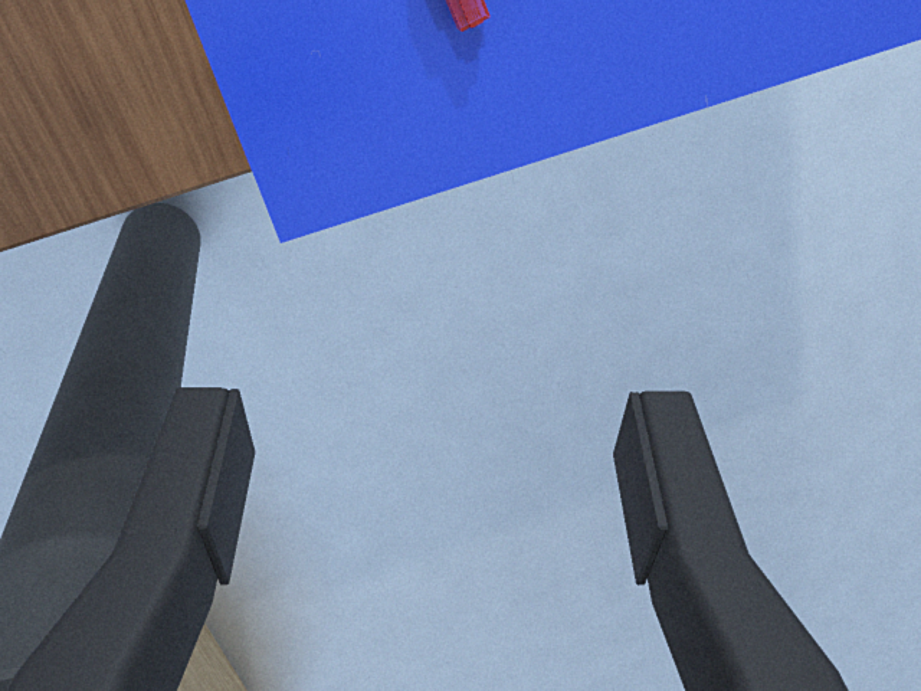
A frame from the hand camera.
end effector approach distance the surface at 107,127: 171 mm
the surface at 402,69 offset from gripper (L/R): 15 mm left
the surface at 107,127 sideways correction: 119 mm left
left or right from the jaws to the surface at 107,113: left
